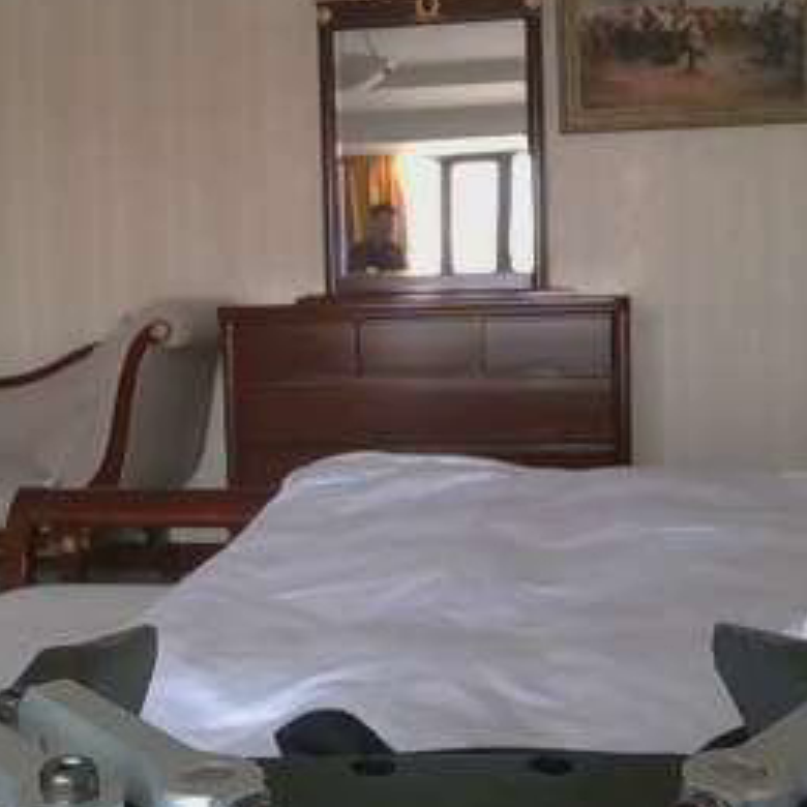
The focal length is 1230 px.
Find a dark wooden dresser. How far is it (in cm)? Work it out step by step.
Position in the image: (513, 377)
Edges: (227, 395), (627, 377)
Size in pixels = √((627 - 227)² + (395 - 377)²) = 400 px
Actual size ≈ 108.4 cm
Depth = focal length × actual size / size in pixels = 1230 × 108.4 / 400 = 333.3 cm
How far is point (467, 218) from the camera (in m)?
3.649
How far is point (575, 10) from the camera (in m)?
3.583
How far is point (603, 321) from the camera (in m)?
3.211
